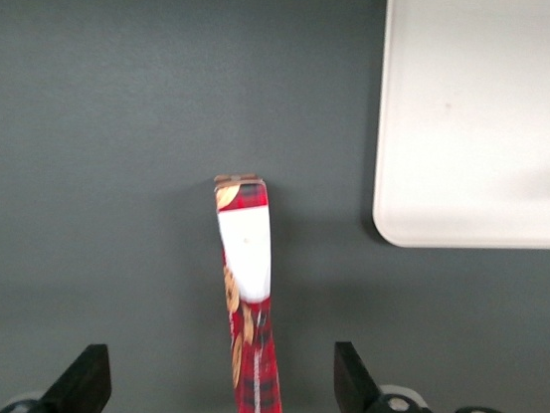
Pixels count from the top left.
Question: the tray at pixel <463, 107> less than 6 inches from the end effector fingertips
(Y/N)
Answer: N

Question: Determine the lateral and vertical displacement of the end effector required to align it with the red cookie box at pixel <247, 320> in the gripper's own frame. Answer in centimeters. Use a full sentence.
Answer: The in-plane displacement from the gripper axis to the red cookie box at pixel <247, 320> amounts to 1.3 centimeters right and 5.5 centimeters down.

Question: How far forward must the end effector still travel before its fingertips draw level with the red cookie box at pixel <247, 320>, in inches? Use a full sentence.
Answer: Projected onto the approach axis, the distance from the fingertips to the red cookie box at pixel <247, 320> comes to 5.8 inches.

